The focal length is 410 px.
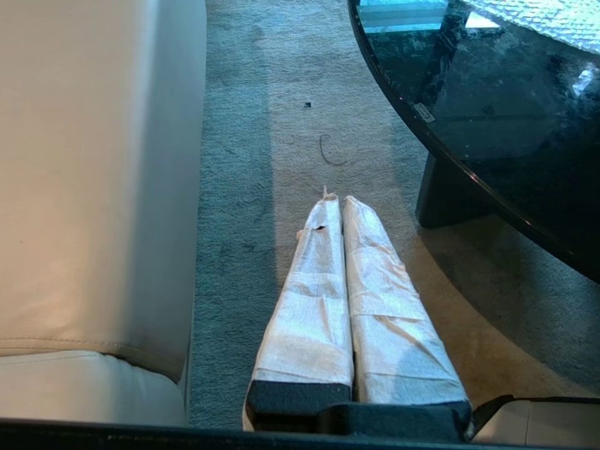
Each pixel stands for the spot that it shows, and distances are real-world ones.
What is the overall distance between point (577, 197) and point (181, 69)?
526 millimetres

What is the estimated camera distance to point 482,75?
0.44 m

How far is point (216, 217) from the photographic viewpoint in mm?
874

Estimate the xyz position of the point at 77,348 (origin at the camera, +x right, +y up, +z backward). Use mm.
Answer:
(-179, -99, -322)

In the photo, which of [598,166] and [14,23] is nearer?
[598,166]

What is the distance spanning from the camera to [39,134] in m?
0.40

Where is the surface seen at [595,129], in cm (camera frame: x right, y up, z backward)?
(29.5, 9.6, -40.1)

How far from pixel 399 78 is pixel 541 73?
15.4 centimetres

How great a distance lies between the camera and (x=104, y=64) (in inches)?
17.49

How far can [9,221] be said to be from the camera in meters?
0.36

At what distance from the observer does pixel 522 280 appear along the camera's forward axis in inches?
31.95

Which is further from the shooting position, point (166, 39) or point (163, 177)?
point (166, 39)

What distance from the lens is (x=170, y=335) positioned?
0.45 metres

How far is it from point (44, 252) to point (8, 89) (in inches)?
7.68

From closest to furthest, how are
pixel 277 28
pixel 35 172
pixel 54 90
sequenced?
1. pixel 35 172
2. pixel 54 90
3. pixel 277 28

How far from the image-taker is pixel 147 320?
1.257ft

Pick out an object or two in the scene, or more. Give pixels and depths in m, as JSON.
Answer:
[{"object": "grey carpet", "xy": [252, 155], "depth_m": 0.963}, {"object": "beige sofa", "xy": [45, 175], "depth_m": 0.378}]

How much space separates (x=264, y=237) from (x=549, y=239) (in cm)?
58.1
